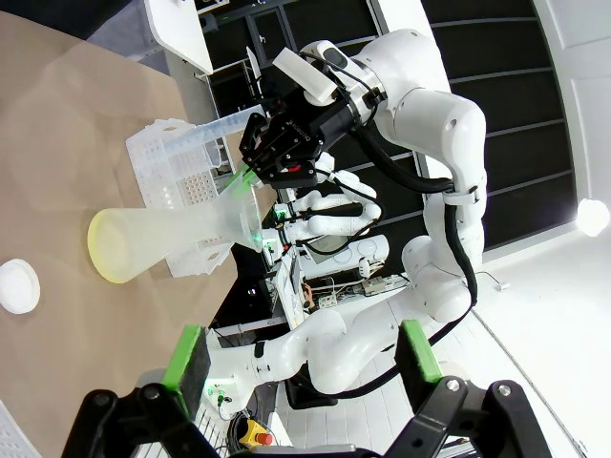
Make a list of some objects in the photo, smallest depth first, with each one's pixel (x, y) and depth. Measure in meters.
1. white round lid: [19, 281], 0.253 m
2. white plastic basket: [145, 143], 0.536 m
3. red emergency stop button: [265, 439], 0.875 m

